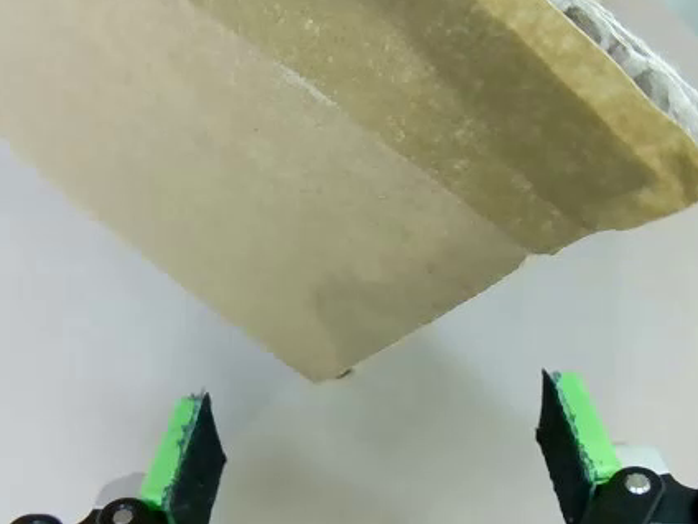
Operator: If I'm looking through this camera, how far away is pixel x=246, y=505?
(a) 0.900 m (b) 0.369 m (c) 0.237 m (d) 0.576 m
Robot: c
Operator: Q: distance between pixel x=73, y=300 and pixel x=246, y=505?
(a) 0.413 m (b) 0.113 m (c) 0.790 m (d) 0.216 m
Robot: b
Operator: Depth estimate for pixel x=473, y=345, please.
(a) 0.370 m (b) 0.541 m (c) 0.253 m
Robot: c
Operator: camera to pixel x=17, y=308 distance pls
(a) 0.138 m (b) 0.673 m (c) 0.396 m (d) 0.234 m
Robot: d
